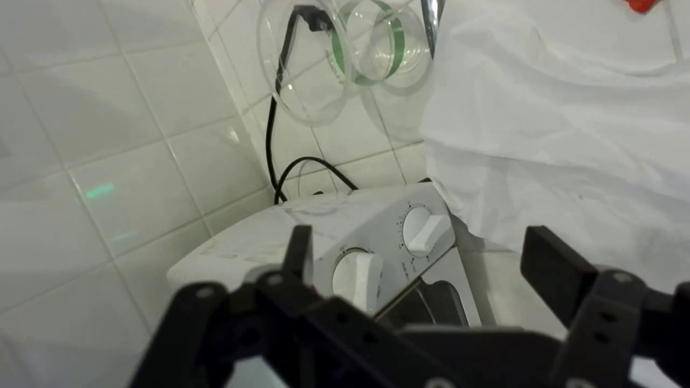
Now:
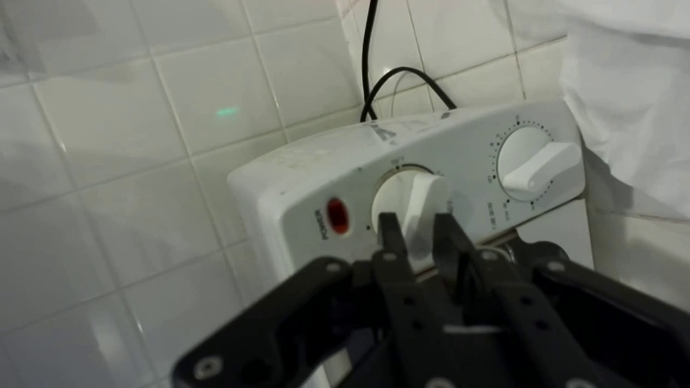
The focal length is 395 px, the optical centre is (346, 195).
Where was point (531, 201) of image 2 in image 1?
[427, 256]
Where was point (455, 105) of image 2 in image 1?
[355, 186]
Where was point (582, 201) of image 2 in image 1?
[455, 248]
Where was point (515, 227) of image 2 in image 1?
[420, 275]
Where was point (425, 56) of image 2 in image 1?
[323, 148]
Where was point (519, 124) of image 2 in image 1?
[411, 206]
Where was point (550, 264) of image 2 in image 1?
on the gripper
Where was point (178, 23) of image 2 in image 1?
[90, 137]
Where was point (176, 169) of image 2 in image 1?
[102, 274]
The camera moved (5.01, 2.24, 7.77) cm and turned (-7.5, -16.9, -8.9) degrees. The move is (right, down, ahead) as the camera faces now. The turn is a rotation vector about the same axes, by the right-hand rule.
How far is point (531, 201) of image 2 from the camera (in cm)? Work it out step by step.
In image 1: (427, 256)
Lens distortion: small
Without the rotation = (427, 256) rotated by (7.5, 16.9, 8.9) degrees = (550, 230)
Disparity in y = 230 - 201 = 29 px
Pixels from centre = 230 - 195 = 35 px
Depth = (focal length · move down - pixels from centre · move ahead) / disparity = (395 · 2.24 - 35 · 7.77) / 29 = (884.8 - 271.95) / 29 = 612.85 / 29 = 21.1 cm
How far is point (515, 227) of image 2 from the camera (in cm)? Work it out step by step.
In image 1: (420, 275)
Lens distortion: small
Without the rotation = (420, 275) rotated by (7.5, 16.9, 8.9) degrees = (537, 248)
Disparity in x = 537 - 515 = 22 px
Pixels from centre = 537 - 346 = 191 px
Depth = (focal length · move right - pixels from centre · move ahead) / disparity = (395 · 5.01 - 191 · 7.77) / 22 = (1978.95 - 1484.07) / 22 = 494.88 / 22 = 22.5 cm
